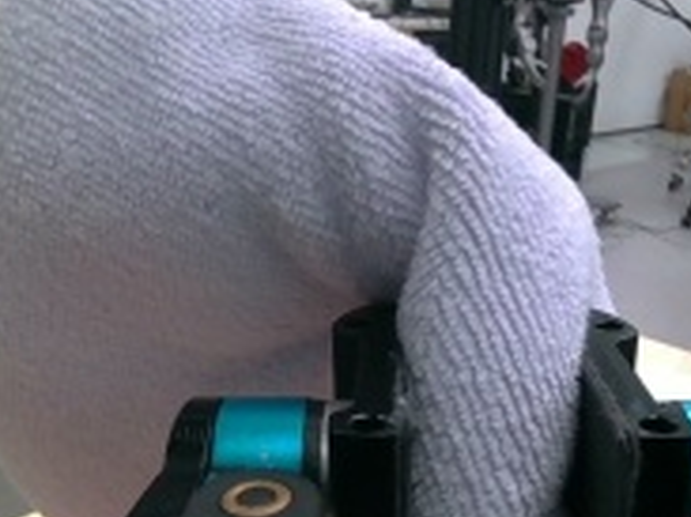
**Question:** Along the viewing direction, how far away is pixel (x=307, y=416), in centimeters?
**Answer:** 8.2

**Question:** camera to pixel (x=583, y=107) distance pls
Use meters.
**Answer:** 4.300

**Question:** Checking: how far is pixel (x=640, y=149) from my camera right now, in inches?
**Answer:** 201.5

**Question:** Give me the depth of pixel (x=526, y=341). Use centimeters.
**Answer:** 8.1

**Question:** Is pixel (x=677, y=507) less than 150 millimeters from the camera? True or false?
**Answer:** True.

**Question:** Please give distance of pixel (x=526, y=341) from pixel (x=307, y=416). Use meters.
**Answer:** 0.023

